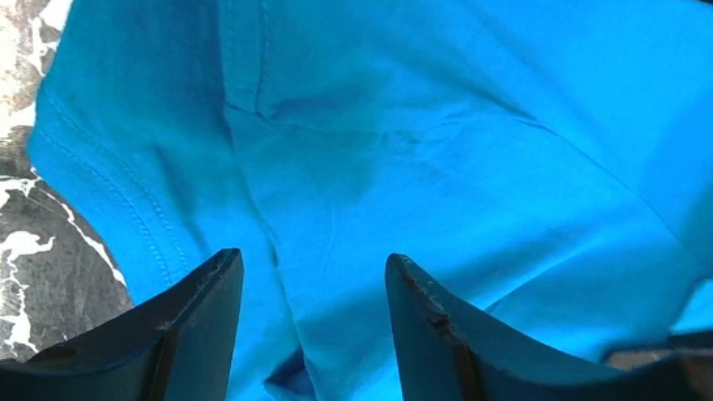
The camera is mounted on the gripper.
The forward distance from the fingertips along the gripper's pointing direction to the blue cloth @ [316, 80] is 32 millimetres.
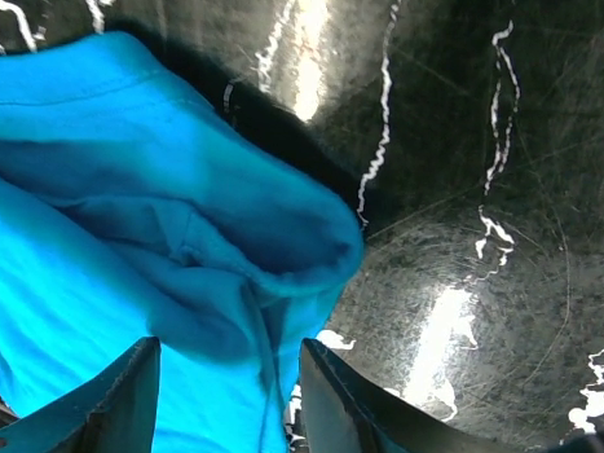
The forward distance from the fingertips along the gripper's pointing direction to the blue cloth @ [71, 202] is 51 millimetres.
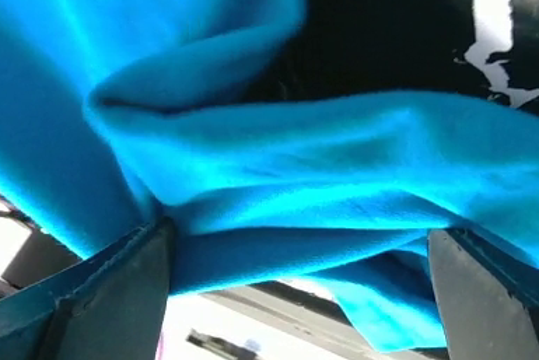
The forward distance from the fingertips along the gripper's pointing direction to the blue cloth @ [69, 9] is 6 millimetres.
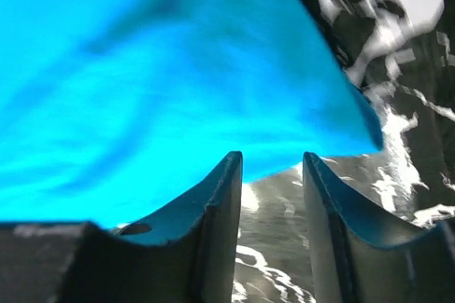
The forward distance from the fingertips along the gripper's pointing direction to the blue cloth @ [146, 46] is 35 millimetres.
